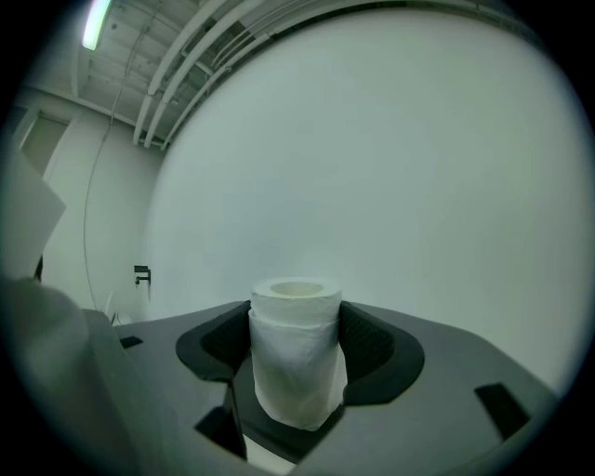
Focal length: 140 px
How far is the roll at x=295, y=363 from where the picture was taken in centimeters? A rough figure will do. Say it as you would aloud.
Seven centimetres
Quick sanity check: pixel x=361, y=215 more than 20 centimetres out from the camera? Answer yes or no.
No
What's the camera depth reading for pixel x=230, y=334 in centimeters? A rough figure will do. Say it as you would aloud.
Six centimetres
